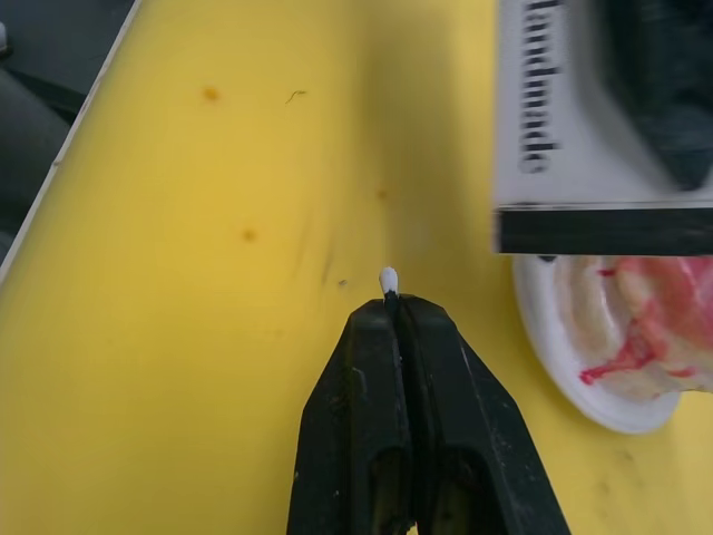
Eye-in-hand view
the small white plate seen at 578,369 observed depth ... 0.186 metres
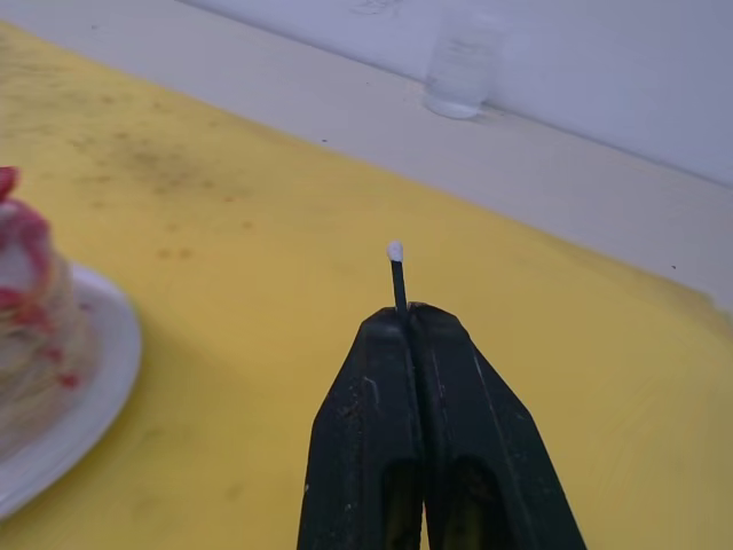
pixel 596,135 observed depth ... 0.533 metres
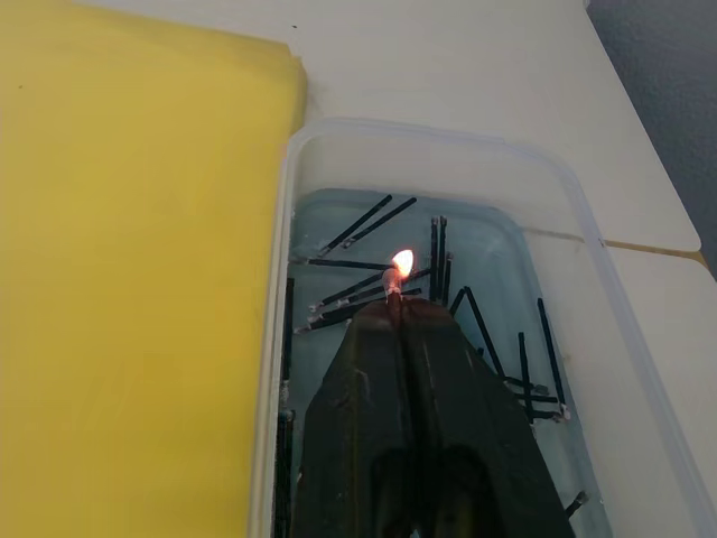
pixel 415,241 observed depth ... 0.225 metres
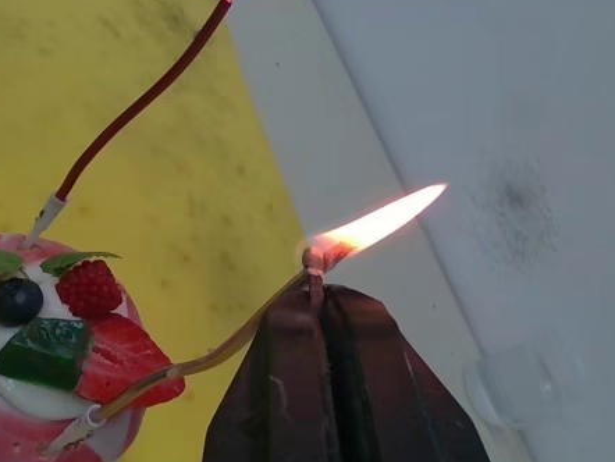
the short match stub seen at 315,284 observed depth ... 0.095 metres
